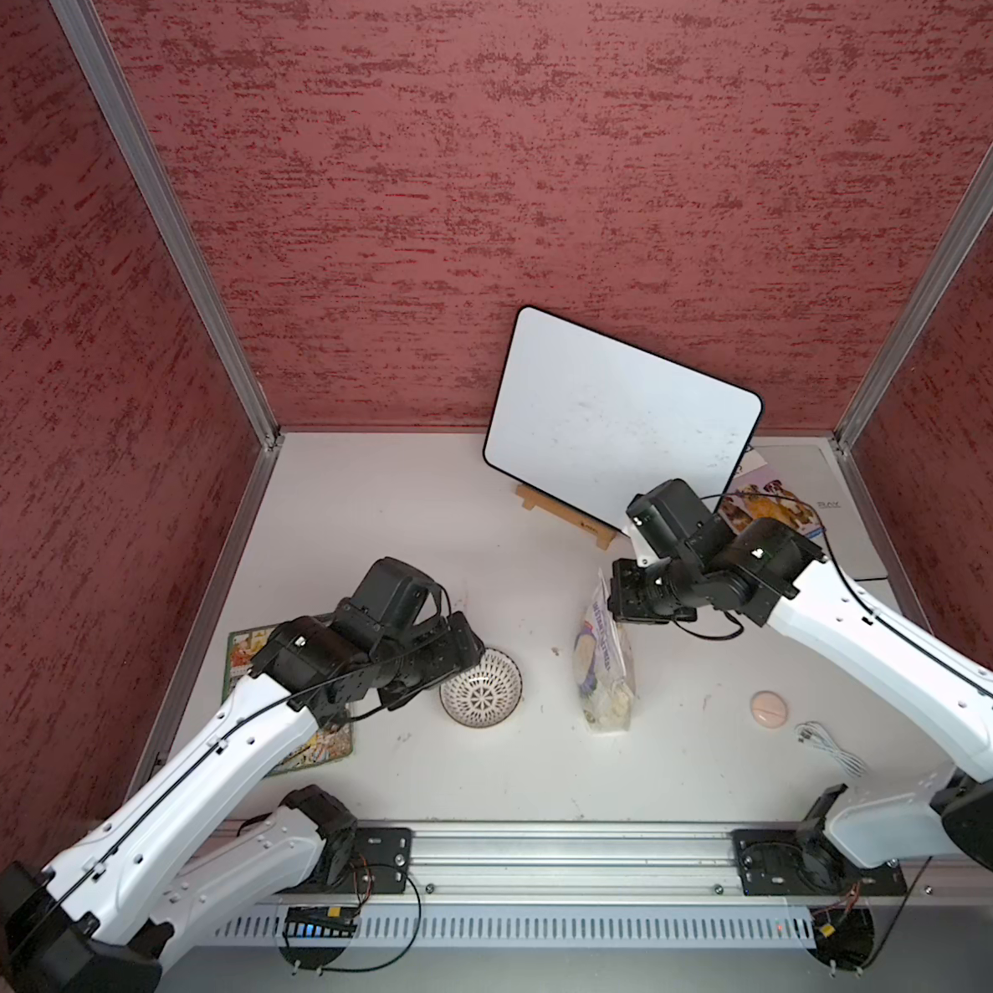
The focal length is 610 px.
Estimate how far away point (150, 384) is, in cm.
89.6
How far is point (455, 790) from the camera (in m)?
0.811
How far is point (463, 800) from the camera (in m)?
0.806
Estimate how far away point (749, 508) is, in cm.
109.5
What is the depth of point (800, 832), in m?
0.678
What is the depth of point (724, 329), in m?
1.081
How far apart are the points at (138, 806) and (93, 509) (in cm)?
48.8
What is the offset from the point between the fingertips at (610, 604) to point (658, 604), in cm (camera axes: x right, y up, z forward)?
3.5, 2.3, -12.1
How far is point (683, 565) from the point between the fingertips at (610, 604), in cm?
18.4
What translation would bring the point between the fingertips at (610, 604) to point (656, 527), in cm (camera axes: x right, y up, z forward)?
2.1, 10.8, -17.4
